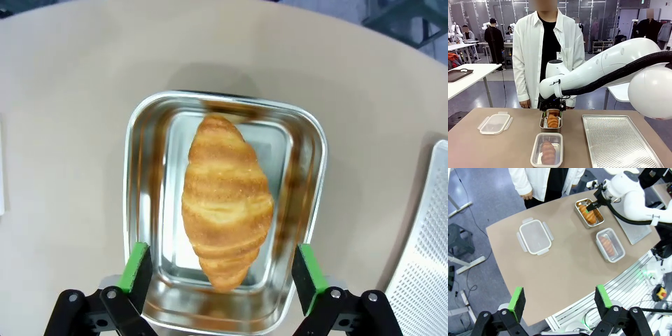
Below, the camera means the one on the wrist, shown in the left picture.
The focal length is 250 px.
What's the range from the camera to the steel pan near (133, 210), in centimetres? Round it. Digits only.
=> 17
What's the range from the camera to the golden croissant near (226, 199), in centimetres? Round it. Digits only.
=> 17
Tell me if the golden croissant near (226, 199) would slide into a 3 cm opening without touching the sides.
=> Nope.
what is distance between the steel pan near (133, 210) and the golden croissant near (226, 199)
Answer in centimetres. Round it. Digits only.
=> 7
